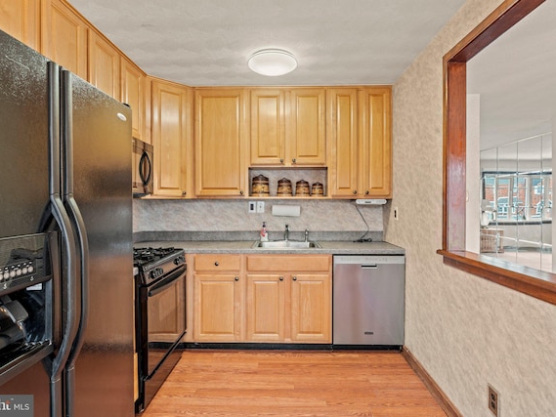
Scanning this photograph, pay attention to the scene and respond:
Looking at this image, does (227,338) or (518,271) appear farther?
(227,338)

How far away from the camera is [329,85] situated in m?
2.98

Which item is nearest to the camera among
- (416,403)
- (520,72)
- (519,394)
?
(519,394)

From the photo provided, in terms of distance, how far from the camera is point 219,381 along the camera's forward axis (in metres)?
2.32

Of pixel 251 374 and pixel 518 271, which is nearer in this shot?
pixel 518 271

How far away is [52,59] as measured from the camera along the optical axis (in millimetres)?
1652

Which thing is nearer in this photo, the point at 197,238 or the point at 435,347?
the point at 435,347

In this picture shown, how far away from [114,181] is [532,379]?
1859mm

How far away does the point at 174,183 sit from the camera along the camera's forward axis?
2937mm

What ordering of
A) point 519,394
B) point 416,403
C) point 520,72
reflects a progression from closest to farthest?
point 519,394
point 416,403
point 520,72

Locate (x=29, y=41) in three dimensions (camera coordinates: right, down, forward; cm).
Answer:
(-113, -76, 148)

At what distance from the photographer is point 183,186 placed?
2.98 meters

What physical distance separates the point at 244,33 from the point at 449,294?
208cm

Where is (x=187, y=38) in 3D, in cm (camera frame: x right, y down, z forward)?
(-61, -114, 217)

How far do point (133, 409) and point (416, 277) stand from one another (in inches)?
79.3

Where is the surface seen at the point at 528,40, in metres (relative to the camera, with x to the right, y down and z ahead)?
(1.65, -1.11, 2.13)

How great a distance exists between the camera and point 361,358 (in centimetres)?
263

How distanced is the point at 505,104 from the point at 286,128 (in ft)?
7.87

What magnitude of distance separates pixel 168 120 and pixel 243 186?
0.89 meters

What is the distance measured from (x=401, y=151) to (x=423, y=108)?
1.66 feet

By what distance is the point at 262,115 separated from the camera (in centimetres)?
302

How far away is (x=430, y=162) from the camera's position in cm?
221

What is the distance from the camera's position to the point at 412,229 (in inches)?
101
